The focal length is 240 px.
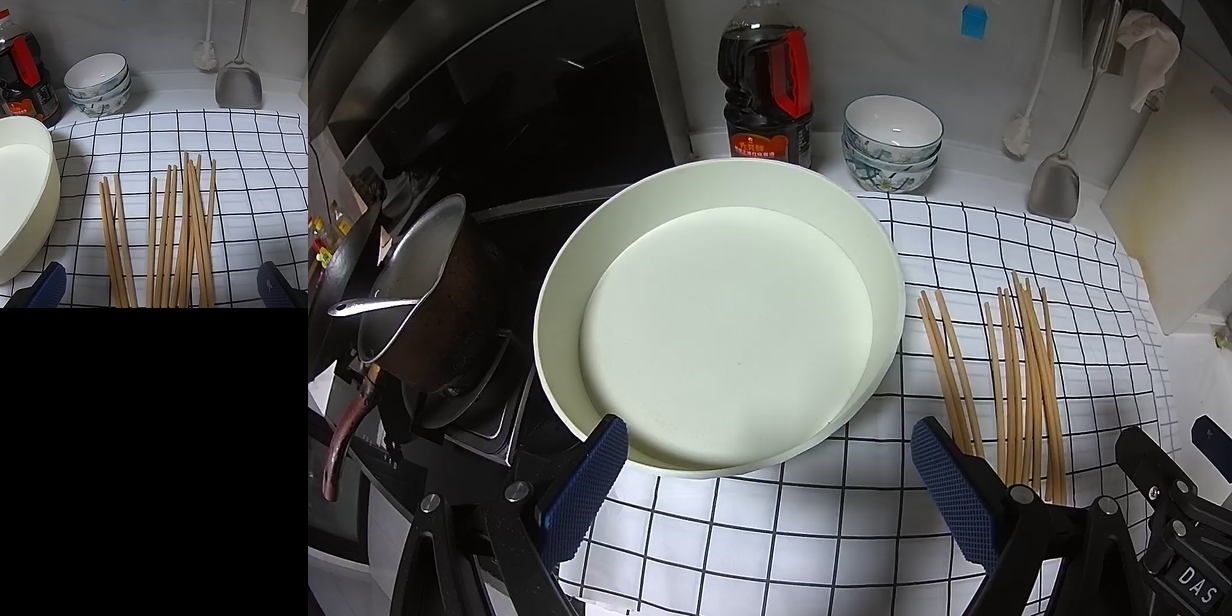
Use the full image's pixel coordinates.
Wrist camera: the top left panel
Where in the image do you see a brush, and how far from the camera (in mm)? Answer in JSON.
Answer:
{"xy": [207, 53], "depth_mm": 444}

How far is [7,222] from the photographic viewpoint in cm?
28.4

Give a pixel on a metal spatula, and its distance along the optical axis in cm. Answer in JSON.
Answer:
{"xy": [238, 83], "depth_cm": 40.9}

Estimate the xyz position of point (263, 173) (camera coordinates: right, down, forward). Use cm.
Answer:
(17.0, 2.5, 34.5)

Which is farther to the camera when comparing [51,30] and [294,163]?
[51,30]

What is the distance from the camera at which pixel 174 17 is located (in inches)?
15.97

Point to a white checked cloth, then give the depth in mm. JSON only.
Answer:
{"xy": [257, 211], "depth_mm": 303}

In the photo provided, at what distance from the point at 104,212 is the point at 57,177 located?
8.2cm

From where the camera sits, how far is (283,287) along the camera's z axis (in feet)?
0.237

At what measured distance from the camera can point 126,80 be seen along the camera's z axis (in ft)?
1.338

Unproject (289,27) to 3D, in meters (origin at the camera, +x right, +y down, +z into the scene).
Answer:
(0.276, -0.287, 0.397)

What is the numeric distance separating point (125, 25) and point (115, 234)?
376 mm

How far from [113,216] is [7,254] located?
149 millimetres

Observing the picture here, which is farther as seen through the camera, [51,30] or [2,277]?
[51,30]

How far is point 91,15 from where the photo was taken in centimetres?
39.2

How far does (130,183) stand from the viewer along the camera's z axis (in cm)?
34.7

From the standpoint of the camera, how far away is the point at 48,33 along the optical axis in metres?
0.405

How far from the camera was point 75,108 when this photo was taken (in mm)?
495

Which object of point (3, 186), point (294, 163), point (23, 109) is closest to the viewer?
point (3, 186)

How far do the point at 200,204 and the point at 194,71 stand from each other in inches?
12.12
